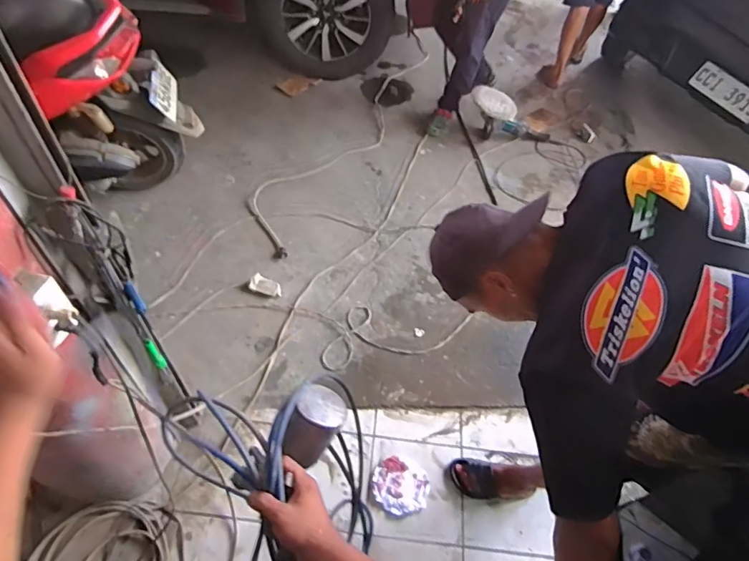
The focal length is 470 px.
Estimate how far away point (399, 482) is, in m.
1.563
